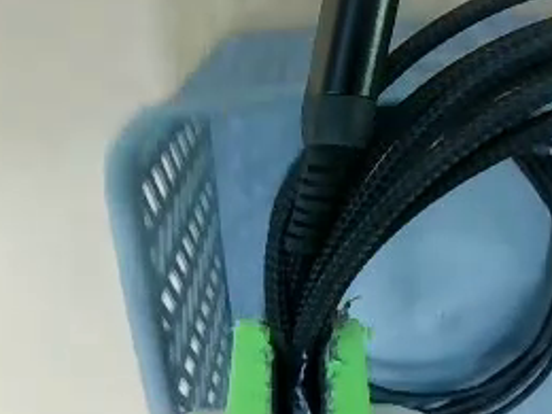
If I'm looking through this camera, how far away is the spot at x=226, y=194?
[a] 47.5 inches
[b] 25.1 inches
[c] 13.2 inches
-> c
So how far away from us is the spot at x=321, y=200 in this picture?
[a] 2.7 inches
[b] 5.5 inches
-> b
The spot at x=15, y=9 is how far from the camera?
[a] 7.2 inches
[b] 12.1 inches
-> b
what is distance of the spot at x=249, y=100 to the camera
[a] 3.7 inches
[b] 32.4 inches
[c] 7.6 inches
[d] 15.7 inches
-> c
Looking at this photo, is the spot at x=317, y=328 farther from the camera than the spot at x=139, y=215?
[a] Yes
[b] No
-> b
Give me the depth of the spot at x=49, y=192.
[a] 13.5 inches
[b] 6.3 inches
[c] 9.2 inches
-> a
